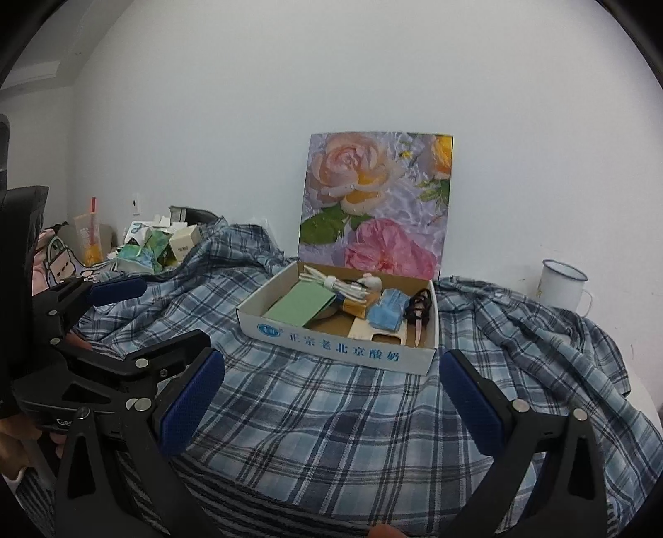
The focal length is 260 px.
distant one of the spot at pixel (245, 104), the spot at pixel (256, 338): spot at pixel (245, 104)
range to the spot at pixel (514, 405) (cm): 6
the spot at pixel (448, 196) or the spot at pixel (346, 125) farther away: spot at pixel (346, 125)
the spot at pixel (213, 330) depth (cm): 32
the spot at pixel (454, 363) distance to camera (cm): 9
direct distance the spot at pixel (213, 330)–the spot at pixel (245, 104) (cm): 56
